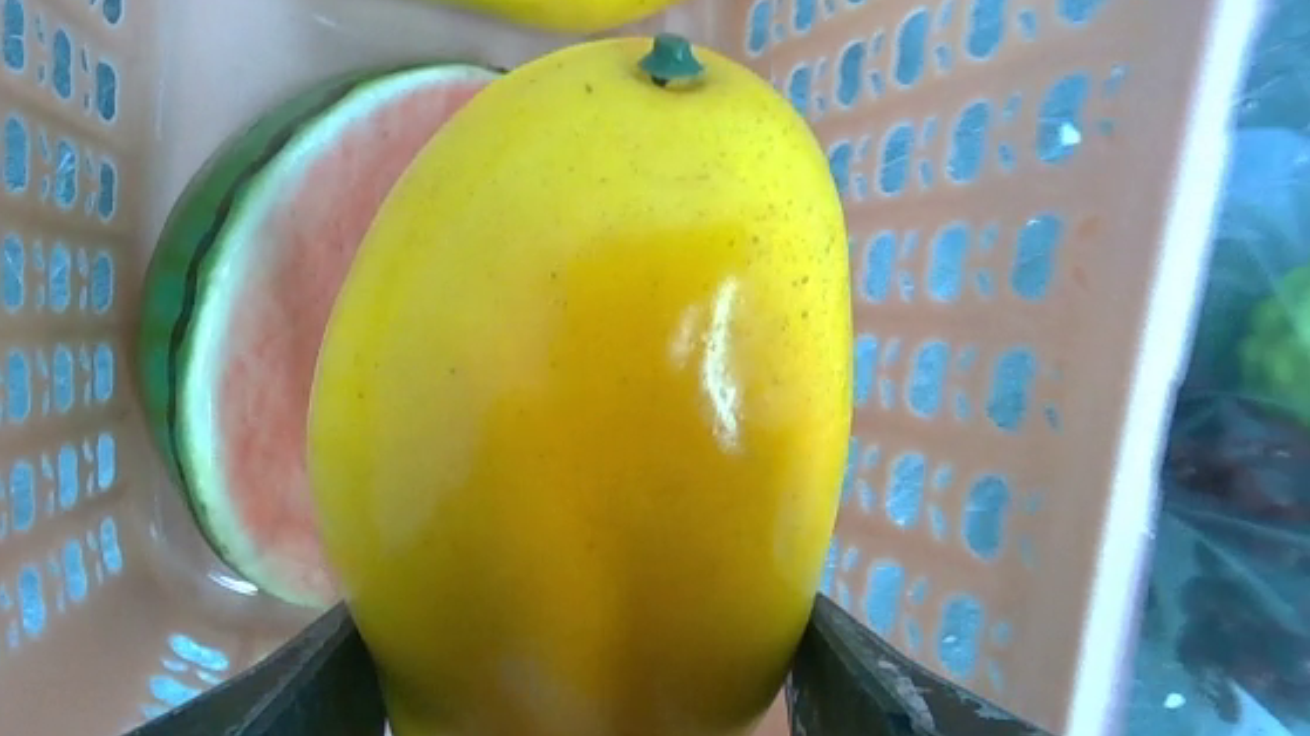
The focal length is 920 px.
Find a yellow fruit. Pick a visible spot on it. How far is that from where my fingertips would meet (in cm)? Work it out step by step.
Where the fingertips would meet: pixel (585, 609), depth ≈ 14.9 cm
Yellow fruit: pixel (582, 397), depth ≈ 9.4 cm
Forward = object depth - fingertip depth = 9.4 - 14.9 = -5.5 cm
Right of the fingertips ≈ 0.1 cm
Down from the fingertips ≈ -2.9 cm
Straight-line distance = √(forward² + right² + down²) = √((-5.5)² + 0.1² + (-2.9)²) = 6.2 cm
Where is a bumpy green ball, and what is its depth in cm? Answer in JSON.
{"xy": [1285, 350], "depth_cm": 32.3}
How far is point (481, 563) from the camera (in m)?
0.102
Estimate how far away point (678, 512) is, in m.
0.100
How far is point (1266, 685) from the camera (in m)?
0.294
